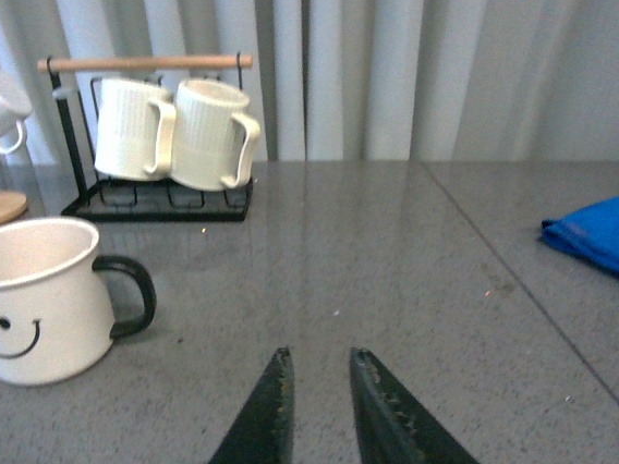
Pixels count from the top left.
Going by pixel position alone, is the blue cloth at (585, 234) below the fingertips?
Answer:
No.
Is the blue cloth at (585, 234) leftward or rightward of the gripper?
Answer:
Right, judging by the image.
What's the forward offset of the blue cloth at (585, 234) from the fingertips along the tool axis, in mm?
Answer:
The blue cloth at (585, 234): 285 mm.
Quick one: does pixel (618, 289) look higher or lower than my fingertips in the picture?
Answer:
In the picture, pixel (618, 289) appears higher than the fingertips.
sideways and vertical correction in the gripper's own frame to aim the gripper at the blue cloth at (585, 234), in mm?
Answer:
Go 285 mm to the right and 111 mm down.
